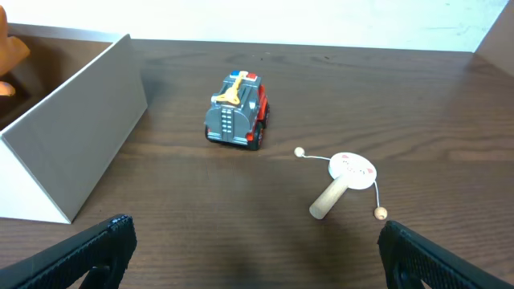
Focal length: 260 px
How far do I need to slide sideways to line up with the round pig-face paddle?
=> Right by 10.1 centimeters.
To point my fingers straight at the yellow toy @ (14, 51), up or down in my image?
=> Up.
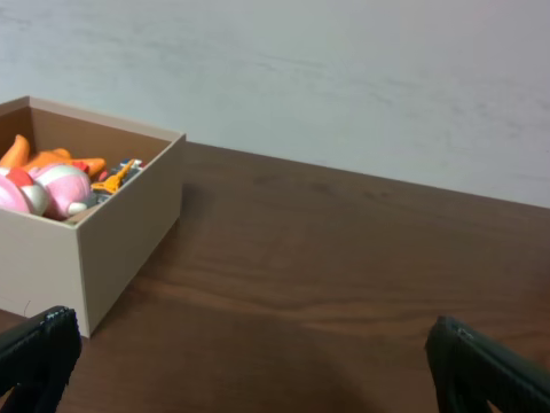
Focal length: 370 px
How far do I need to slide sideways to line up with the orange toy?
=> Left by 21.5 centimeters.
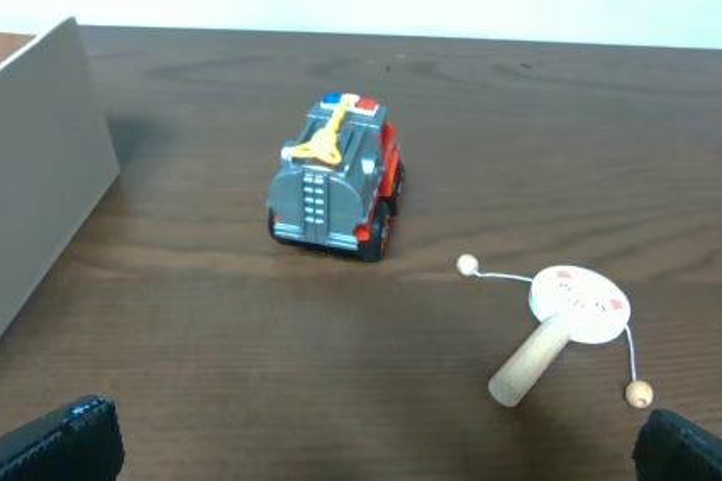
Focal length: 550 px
How far do I need to slide sideways to line up with the round pig-face paddle?
=> Right by 10.1 centimeters.
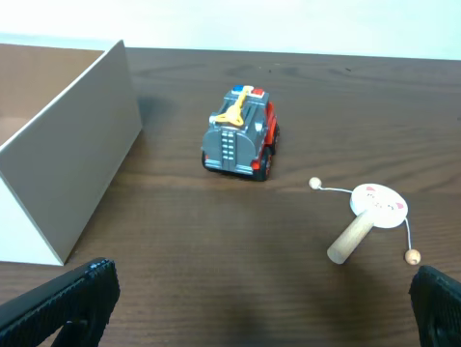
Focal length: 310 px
How far do I need to slide sideways to line up with the round pig-face paddle?
=> Right by 10.1 centimeters.
